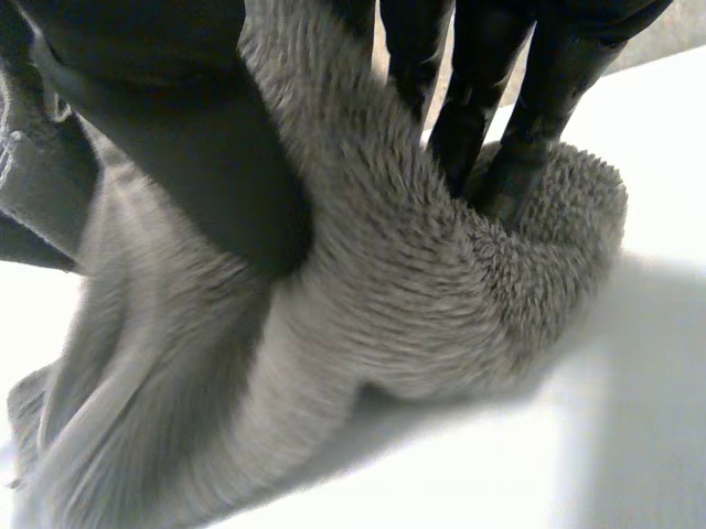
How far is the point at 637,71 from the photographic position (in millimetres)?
458

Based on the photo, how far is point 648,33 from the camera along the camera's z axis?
19.15 inches

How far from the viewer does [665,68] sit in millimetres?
423

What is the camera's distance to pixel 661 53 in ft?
1.59
